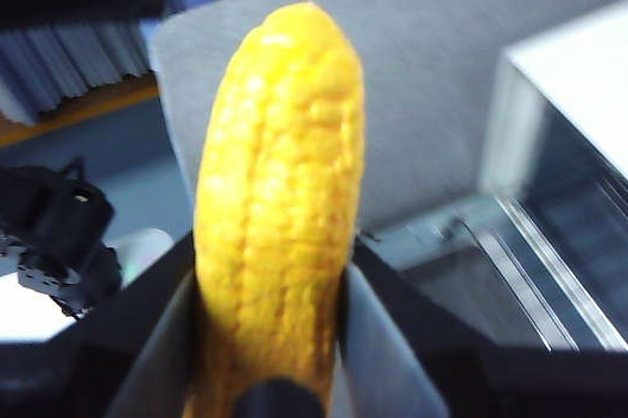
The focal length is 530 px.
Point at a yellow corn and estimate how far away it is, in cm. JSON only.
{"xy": [279, 187], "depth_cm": 9.6}
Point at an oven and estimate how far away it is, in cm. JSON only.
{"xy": [569, 93], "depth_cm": 32.7}
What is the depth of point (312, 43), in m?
0.101
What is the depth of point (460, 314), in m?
0.454
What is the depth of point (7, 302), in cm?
53.7
